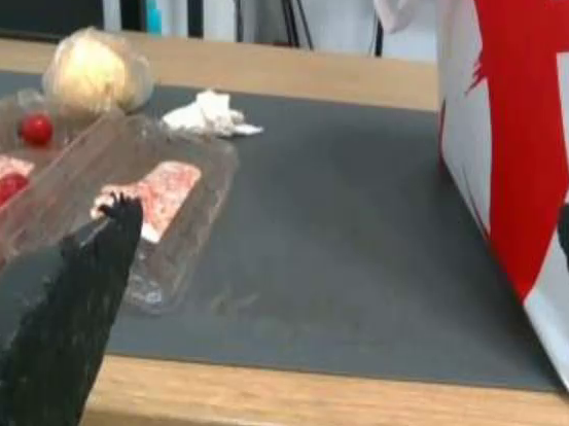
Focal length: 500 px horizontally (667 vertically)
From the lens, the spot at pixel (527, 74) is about 26 cm away.
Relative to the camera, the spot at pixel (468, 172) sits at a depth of 35 cm.
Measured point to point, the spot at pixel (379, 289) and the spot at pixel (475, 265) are 8 cm apart.
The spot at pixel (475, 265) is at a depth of 36 cm.
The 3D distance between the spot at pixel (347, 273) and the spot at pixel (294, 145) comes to 18 cm.
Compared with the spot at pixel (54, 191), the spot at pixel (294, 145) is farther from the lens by 13 cm.
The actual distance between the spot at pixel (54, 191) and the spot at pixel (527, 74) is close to 32 cm.
